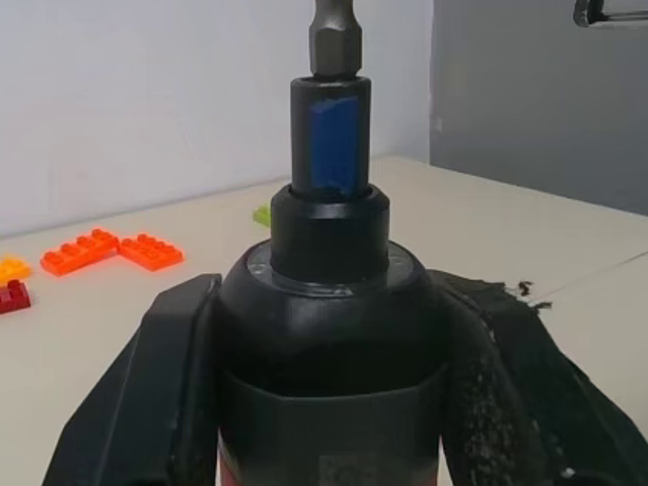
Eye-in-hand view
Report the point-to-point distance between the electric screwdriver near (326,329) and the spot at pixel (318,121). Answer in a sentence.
The Euclidean distance from the electric screwdriver near (326,329) to the spot at pixel (318,121) measures 0.026 m.
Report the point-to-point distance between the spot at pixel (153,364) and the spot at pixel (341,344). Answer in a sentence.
The Euclidean distance from the spot at pixel (153,364) to the spot at pixel (341,344) measures 0.023 m.
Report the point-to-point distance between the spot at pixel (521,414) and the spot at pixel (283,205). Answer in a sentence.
The Euclidean distance from the spot at pixel (521,414) to the spot at pixel (283,205) measures 0.038 m.
